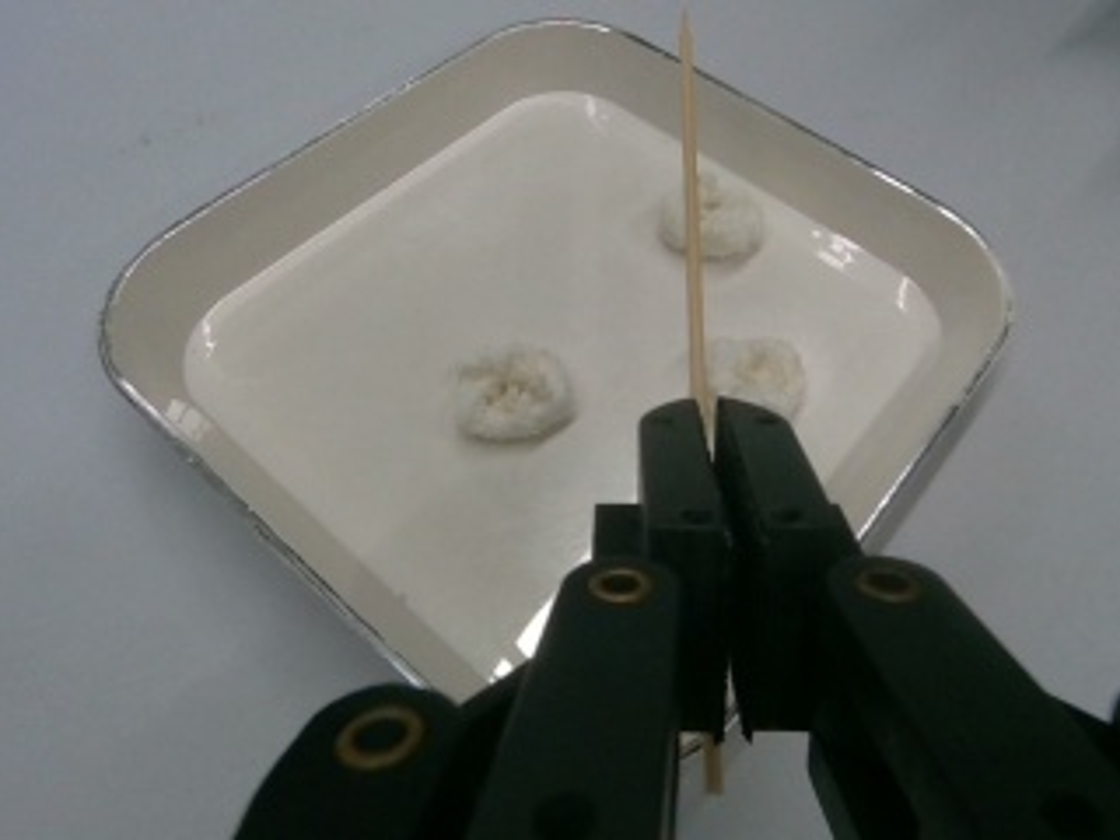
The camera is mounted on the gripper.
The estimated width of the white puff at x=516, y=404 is 2 cm.
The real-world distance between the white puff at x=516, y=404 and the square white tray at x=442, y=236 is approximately 6 cm.
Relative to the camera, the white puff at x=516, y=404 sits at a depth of 15 cm.
